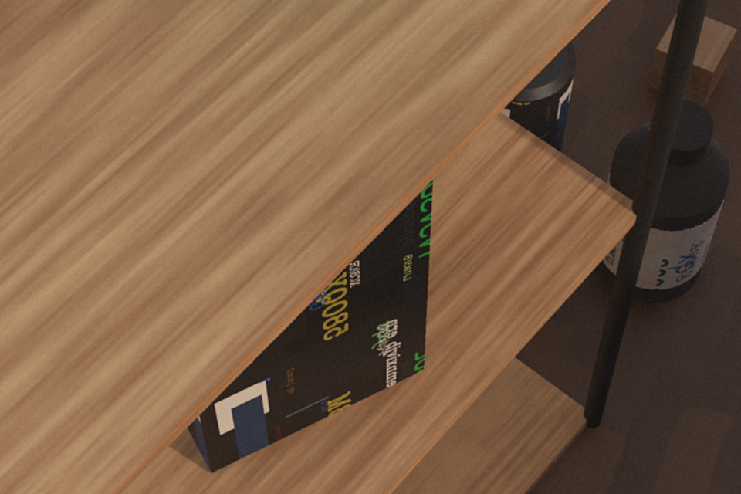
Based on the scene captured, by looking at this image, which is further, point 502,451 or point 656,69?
point 656,69

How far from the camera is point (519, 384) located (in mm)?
883

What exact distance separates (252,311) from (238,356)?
0.014 meters

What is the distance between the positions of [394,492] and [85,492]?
434 millimetres

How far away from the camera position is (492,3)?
1.678ft

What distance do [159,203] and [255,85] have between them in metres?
0.048

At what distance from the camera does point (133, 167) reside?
482 mm

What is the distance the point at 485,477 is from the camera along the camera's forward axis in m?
0.857

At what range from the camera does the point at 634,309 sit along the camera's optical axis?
0.913 meters

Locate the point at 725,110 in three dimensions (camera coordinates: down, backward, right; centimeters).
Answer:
(-7.8, -97.9, 20.2)

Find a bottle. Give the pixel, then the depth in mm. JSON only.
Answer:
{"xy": [676, 206], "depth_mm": 839}

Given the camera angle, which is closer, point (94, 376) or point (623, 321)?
point (94, 376)

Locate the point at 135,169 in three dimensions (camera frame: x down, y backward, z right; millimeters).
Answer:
(-22, -482, -66)

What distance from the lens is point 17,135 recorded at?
19.21 inches

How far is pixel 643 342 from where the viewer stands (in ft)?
2.963

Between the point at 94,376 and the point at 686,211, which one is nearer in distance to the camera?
the point at 94,376

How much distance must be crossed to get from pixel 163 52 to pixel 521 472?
0.416 meters

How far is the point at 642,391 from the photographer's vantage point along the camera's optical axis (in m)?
0.888
